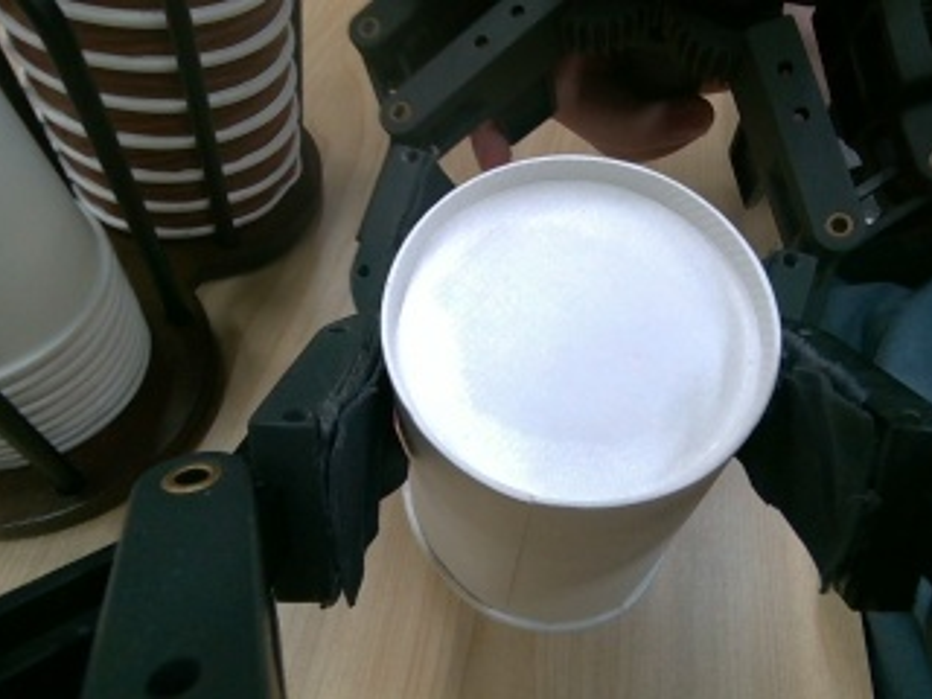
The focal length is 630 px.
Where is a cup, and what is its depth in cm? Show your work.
Pixel: (578, 438)
Endpoints: (392, 270), (708, 483)
Size in the image = √((708 − 392)² + (483 − 270)²) = 381 px
True size ≈ 4.9 cm
Depth = focal length × true size / size in the image = 630 × 4.9 / 381 = 8.1 cm
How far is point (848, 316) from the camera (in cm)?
31.3
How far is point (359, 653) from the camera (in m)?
0.187
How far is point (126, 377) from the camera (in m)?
0.195
